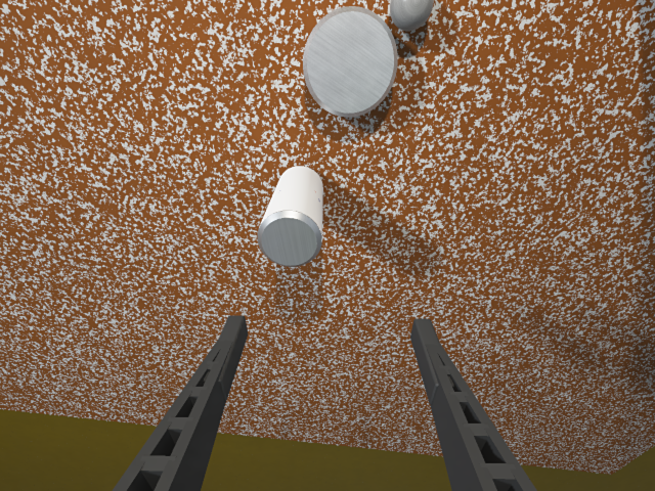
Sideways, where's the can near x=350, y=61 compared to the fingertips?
Right 0.6 inches
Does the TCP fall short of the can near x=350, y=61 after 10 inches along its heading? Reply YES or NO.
NO
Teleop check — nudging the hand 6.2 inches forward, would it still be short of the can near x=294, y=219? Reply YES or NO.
NO
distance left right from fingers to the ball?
Right 2.5 inches
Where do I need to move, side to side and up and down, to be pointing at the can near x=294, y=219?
Left 1.1 inches and up 0.0 inches
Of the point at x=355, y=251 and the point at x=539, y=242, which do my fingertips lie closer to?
The point at x=355, y=251
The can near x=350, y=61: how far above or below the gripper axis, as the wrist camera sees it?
Up 4.2 inches
